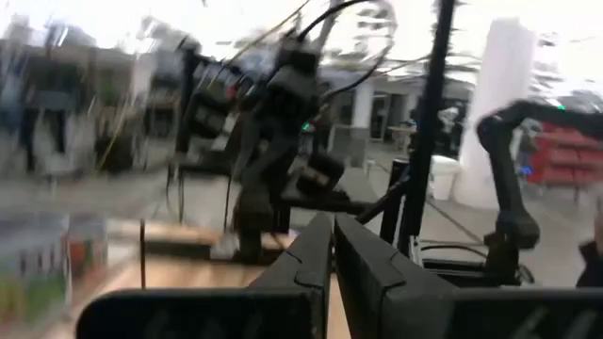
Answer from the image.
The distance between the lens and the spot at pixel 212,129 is 0.354 metres.
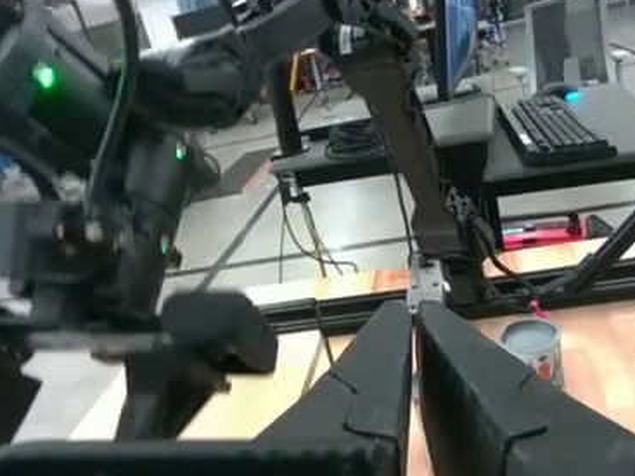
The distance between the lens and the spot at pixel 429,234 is 0.677 metres.
